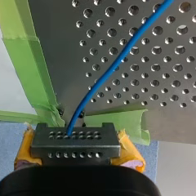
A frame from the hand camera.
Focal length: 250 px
The actual distance between the spot at pixel (56, 101) and the spot at pixel (180, 147) is close to 14.8 inches.
The actual distance between the spot at pixel (103, 145) and the spot at pixel (122, 137) is close to 0.6 inches.
The actual distance between the spot at pixel (162, 125) and the spot at pixel (171, 90) is close to 2.3 inches.
The spot at pixel (180, 147) and the spot at pixel (122, 137) differ in depth, and the closer of them is the spot at pixel (122, 137).
Between the spot at pixel (171, 90) and the spot at pixel (103, 145), the one that comes first in depth is the spot at pixel (103, 145).
From the lens, the spot at pixel (162, 125) is about 12.4 inches away.
The camera is separated from the spot at pixel (87, 56) by 10.3 inches.
